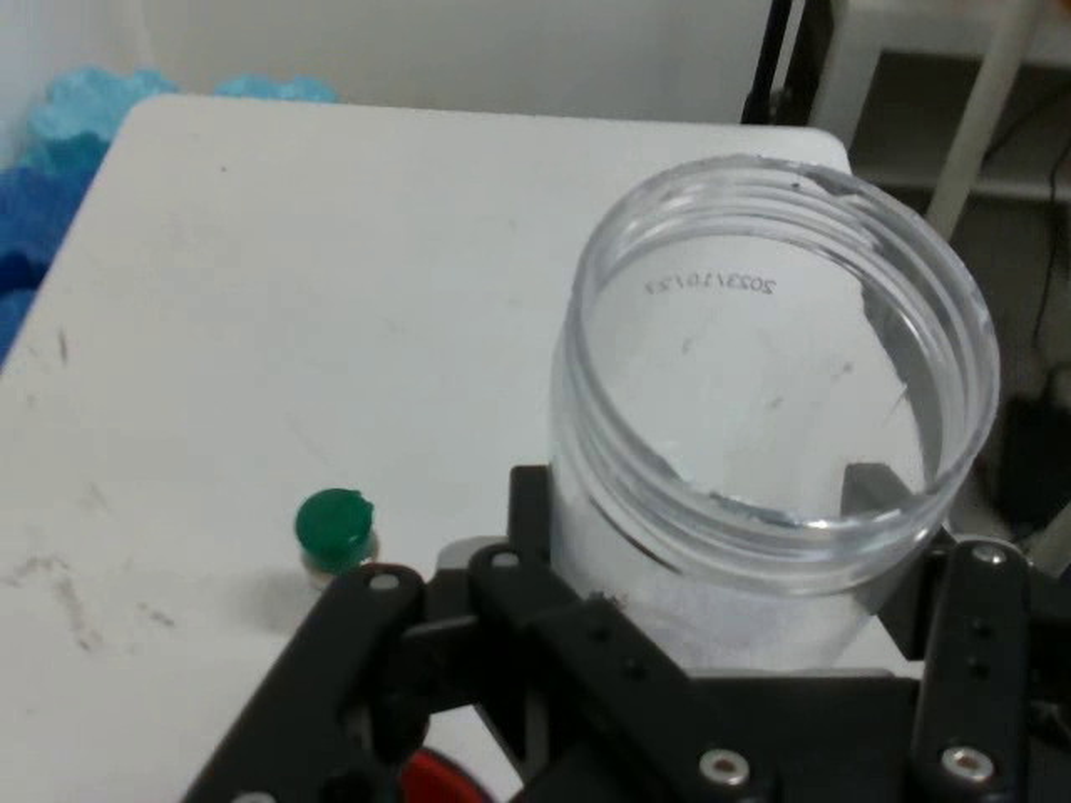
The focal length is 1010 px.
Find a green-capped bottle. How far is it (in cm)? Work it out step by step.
Position in the image: (335, 532)
Edges: (295, 531), (374, 531)
Apparent size = 374 - 295 = 79 px
Actual size ~ 3.7 cm
Distance from the camera = focal length * actual size / apparent size = 1010 * 3.7 / 79 = 47.3 cm
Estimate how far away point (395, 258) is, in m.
0.747
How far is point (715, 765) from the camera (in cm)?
9.6
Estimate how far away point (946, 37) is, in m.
1.174
